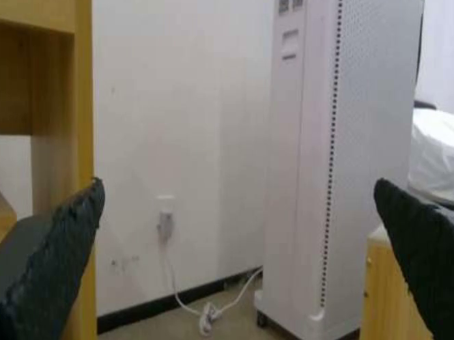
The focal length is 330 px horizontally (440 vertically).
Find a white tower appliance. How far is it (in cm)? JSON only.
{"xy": [336, 145], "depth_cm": 108.4}
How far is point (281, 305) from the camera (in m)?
1.272
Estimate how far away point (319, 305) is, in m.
1.147
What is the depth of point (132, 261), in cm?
137.6
